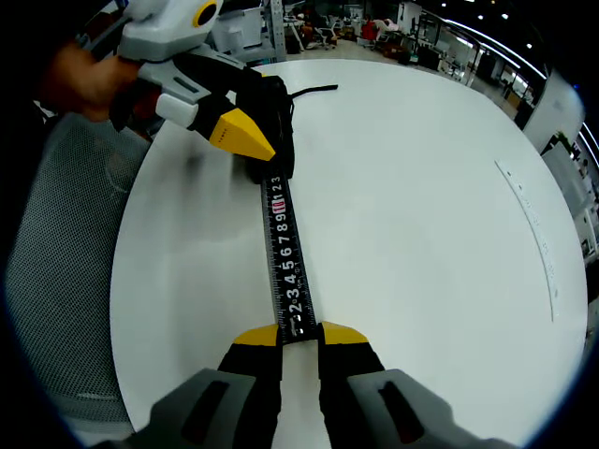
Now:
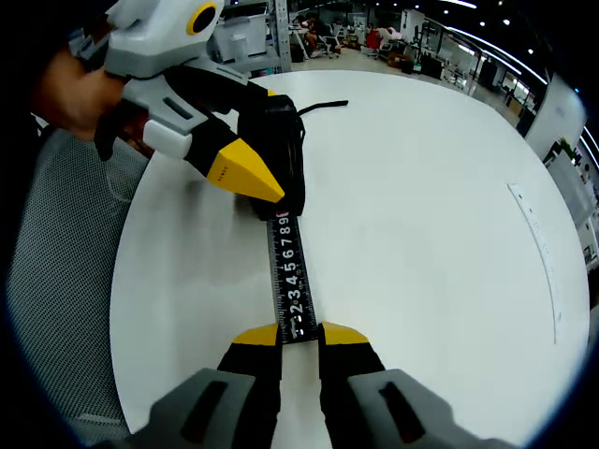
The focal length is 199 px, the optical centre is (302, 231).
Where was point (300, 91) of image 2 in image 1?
[293, 78]
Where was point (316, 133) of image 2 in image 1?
[309, 116]
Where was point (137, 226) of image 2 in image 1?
[138, 205]
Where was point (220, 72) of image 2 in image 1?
[219, 58]
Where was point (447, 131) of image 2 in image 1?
[438, 115]
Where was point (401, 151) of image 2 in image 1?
[389, 130]
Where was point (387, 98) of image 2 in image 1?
[378, 85]
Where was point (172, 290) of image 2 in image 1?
[171, 258]
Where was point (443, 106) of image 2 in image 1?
[435, 93]
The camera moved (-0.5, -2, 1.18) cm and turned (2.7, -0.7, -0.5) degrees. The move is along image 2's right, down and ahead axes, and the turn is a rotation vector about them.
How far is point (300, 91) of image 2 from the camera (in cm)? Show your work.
Match in image 1: (293, 78)
Lens distortion: too large to triangulate
Depth ≈ 30.5 cm
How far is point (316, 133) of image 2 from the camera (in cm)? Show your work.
Match in image 1: (309, 116)
Lens distortion: too large to triangulate
Depth ≈ 22.7 cm
